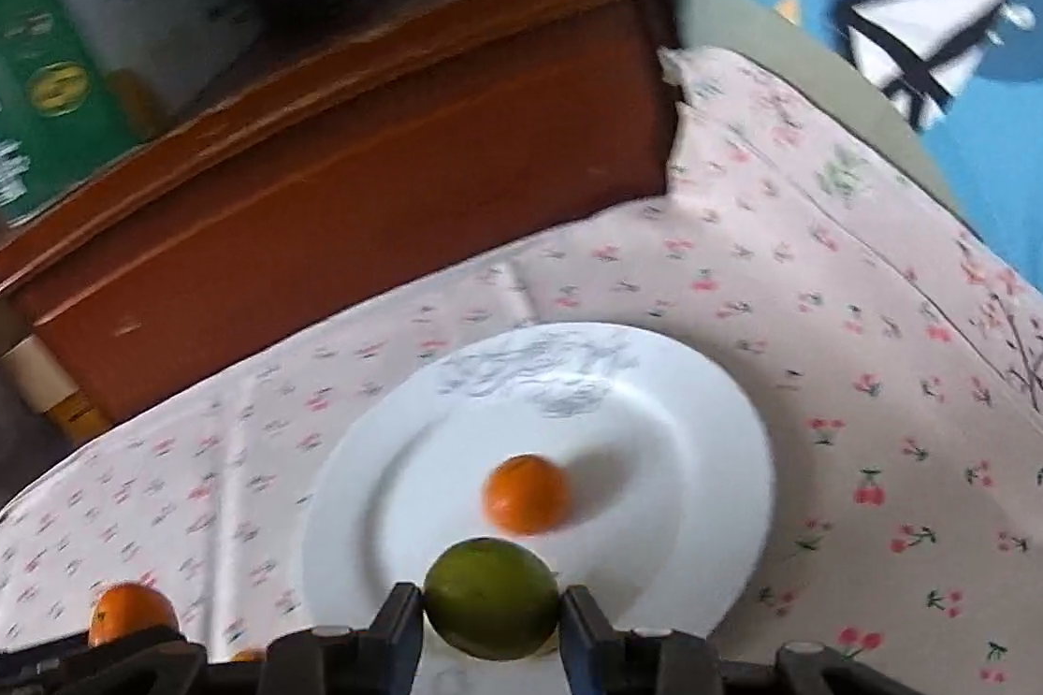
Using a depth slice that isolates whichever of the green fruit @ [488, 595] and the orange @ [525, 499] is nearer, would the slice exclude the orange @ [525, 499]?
yes
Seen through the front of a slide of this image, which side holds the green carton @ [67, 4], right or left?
left
